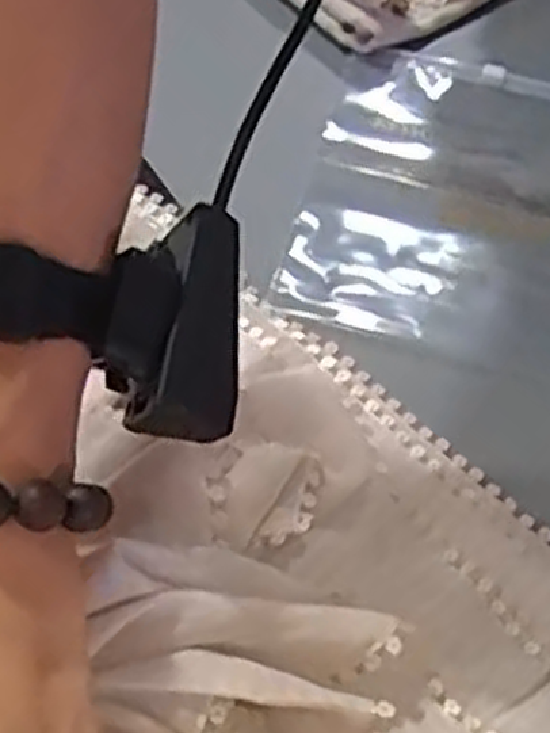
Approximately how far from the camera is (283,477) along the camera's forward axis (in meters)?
0.42

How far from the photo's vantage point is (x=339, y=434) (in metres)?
0.43

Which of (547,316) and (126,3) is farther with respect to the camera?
(547,316)

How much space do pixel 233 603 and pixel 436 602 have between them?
0.10 metres

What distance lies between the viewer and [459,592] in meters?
0.41

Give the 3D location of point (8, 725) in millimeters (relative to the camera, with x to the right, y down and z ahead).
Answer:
(-72, 96, 281)

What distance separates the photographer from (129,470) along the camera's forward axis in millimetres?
364

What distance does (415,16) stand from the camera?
24.65 inches

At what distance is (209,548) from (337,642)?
2.10 inches

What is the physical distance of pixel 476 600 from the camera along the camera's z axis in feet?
1.33

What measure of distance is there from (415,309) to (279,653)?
22.0 centimetres

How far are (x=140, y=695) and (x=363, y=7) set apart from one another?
430 millimetres

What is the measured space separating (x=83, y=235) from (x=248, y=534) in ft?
0.46

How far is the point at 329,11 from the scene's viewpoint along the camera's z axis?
616 mm

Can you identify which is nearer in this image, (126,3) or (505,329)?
(126,3)

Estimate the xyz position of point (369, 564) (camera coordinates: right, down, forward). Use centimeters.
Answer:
(3.7, 7.7, 41.3)

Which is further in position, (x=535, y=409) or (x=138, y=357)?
(x=535, y=409)

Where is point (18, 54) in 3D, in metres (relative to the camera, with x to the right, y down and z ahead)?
(-0.071, -0.086, 0.306)

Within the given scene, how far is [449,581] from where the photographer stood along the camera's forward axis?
0.41m

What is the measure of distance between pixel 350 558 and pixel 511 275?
0.19 meters

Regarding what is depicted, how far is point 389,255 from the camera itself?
0.54 metres
